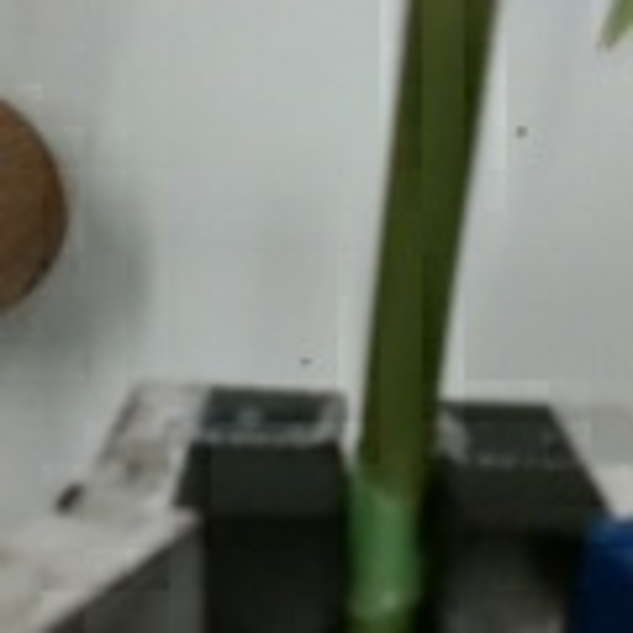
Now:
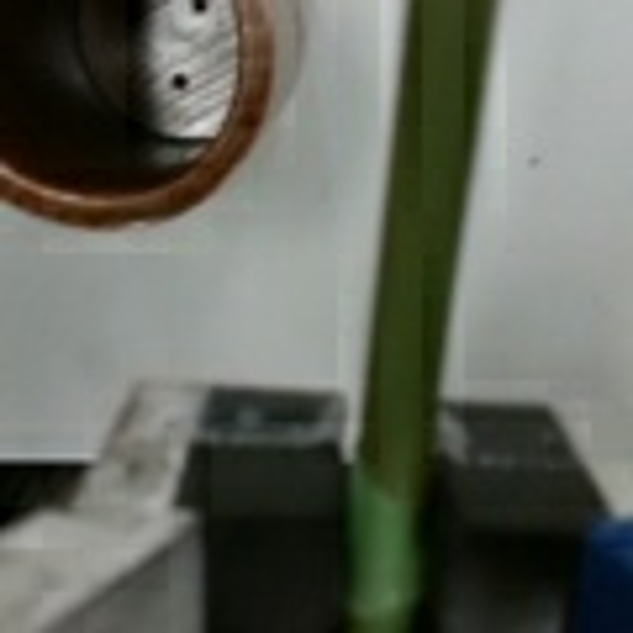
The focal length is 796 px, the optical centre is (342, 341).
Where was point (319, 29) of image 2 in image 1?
[85, 204]
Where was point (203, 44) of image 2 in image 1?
out of view
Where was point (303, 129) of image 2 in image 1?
[65, 298]
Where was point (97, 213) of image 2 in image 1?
out of view
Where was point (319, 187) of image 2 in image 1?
[80, 357]
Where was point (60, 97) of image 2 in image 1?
out of view
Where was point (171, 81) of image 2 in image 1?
out of view
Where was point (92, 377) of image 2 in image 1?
out of view
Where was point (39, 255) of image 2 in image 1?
out of view
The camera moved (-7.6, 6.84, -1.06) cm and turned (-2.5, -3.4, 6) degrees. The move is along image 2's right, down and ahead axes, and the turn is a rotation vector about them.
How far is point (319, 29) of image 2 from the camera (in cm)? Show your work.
Match in image 1: (85, 204)
Lens distortion: small
Without the rotation = (85, 204) rotated by (2.5, 3.4, -6) degrees = (120, 196)
Disparity in x = 120 - 319 = -199 px
Pixels from centre = 120 - 342 = -222 px
Depth = (focal length · move right - pixels from centre · move ahead) / disparity = (796 · (-7.6) - (-222) · (-1.06)) / (-199) = (-6049.6 - 235.32) / (-199) = -6284.92 / (-199) = 31.6 cm
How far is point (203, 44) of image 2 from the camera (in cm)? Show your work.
Match in image 1: out of view, so can't triangulate
Estimated depth ≈ 30.6 cm
